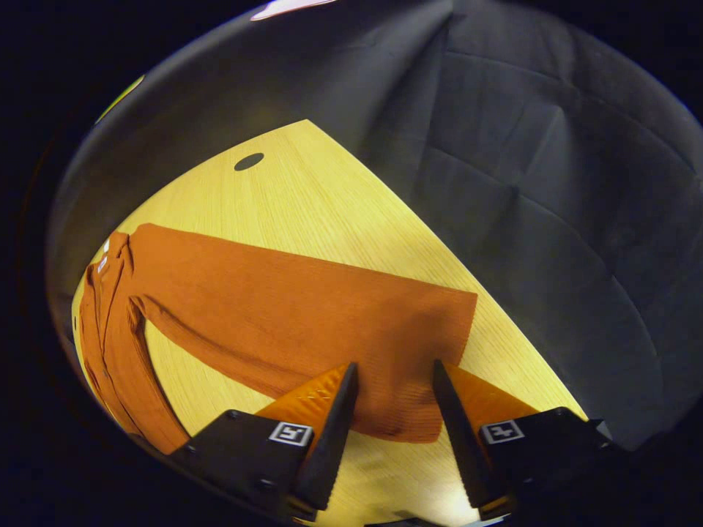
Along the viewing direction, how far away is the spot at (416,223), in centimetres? approximately 18.6 cm
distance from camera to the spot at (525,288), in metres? approximately 0.498 m
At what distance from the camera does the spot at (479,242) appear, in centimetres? approximately 57.0 cm
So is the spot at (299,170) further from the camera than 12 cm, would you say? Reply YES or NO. YES
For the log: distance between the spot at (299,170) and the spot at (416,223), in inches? approximately 7.2 in
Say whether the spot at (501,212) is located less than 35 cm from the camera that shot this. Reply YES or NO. NO
